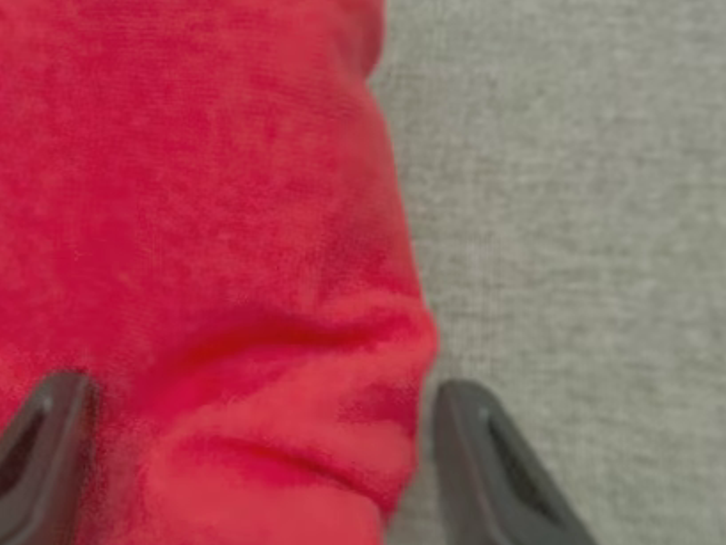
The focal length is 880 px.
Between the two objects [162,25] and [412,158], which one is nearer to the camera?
[162,25]

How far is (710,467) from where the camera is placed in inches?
3.77

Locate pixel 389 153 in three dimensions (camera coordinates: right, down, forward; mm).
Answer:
(3, -14, 102)

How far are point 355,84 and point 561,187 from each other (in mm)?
36

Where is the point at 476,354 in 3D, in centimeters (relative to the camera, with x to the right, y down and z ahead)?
(1.3, 1.0, 10.4)

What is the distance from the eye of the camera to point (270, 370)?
94 millimetres

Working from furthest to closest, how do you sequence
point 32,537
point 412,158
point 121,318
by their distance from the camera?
point 412,158
point 121,318
point 32,537

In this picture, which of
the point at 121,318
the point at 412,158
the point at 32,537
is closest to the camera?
the point at 32,537

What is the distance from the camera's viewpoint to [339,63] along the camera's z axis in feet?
0.33

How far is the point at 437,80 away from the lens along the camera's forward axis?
0.14 meters

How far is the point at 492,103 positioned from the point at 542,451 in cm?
5.7

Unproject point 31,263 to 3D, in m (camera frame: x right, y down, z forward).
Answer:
(-0.039, -0.001, 0.097)

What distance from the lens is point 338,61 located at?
0.326 feet

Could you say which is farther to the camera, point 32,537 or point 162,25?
point 162,25

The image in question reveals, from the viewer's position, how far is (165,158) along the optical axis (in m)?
0.10

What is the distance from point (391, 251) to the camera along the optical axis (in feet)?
0.33

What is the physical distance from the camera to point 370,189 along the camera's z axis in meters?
0.10

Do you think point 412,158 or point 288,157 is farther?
point 412,158

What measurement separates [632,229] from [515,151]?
0.065 ft

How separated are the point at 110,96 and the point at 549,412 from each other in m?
0.06

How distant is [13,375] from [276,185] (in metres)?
0.04

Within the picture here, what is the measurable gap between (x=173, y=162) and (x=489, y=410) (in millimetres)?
44

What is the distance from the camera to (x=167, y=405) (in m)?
0.09
